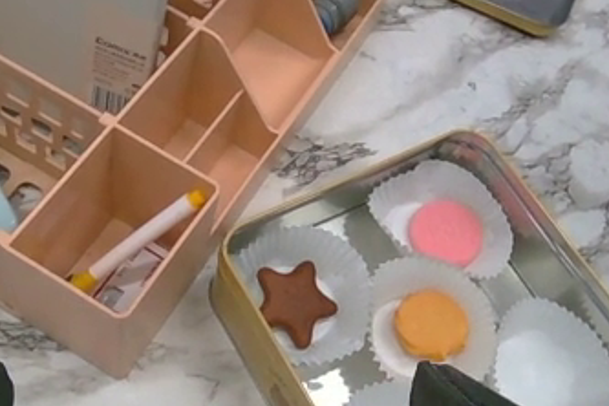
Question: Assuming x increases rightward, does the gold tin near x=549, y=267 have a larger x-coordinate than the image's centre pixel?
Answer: yes

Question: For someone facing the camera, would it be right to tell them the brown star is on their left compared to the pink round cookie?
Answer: no

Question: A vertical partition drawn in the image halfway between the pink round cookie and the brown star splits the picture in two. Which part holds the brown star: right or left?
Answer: left

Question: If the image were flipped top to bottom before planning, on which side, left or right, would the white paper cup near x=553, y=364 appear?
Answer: right

